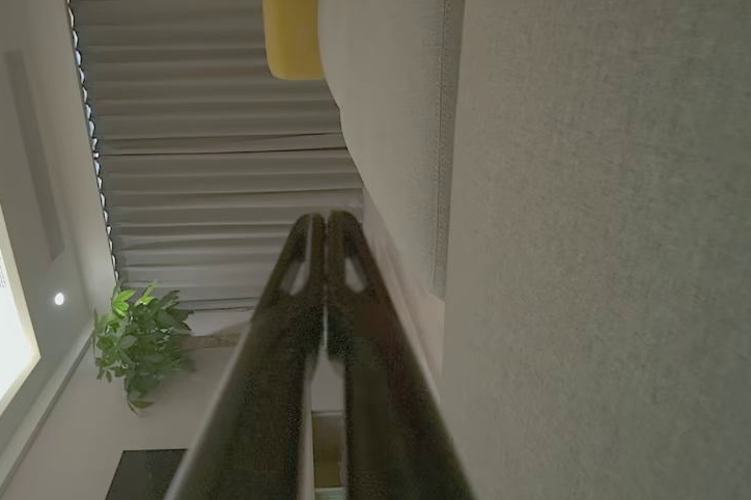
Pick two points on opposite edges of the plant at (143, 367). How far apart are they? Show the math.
Real size ≈ 69.7 cm
Opposite edges: (138, 298), (147, 405)
Apparent size = √((147 − 138)² + (405 − 298)²) = 107 px
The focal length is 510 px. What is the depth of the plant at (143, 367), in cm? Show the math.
Distance from the camera = focal length × real size ÷ apparent size = 510 × 69.7 ÷ 107 = 332.2 cm
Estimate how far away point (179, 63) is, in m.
3.528
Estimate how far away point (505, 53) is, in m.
0.273
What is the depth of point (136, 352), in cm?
326.0
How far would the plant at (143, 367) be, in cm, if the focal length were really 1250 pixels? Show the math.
Distance from the camera = focal length × real size ÷ apparent size = 1250 × 69.7 ÷ 107 = 814.3 cm
